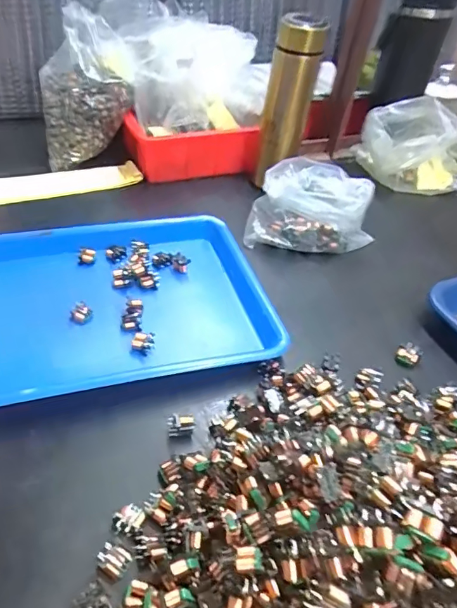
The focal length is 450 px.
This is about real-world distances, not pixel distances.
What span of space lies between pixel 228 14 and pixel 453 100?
16.98 inches

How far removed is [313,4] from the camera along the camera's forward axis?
0.918 meters

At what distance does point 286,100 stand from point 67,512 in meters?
0.566

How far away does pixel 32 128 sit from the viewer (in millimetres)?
830

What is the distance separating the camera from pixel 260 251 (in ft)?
2.020

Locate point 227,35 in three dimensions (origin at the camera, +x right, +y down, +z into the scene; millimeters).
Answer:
(-4, -391, 676)

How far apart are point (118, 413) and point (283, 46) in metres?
0.499

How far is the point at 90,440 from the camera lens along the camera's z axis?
1.259ft

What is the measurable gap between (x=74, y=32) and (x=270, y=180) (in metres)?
0.362

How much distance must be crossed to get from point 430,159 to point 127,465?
2.075 feet

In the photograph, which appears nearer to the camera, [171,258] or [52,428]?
[52,428]

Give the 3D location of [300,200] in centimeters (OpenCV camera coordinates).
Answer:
(8.5, -12.6, 56.8)

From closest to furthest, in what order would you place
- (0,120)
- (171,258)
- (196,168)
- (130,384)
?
(130,384) → (171,258) → (196,168) → (0,120)

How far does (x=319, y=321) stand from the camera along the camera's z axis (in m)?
0.658

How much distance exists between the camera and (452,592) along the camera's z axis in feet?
0.814

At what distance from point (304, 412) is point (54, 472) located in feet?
0.695

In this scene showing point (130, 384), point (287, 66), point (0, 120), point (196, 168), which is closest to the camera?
point (130, 384)

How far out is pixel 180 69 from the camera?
24.64 inches

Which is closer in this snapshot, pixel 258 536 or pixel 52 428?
pixel 258 536

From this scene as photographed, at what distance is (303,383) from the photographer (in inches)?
16.32

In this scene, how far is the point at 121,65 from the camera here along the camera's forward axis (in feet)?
2.296

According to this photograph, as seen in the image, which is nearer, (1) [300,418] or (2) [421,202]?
(1) [300,418]

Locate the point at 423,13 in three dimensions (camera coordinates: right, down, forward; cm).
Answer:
(27.8, -42.0, 70.1)
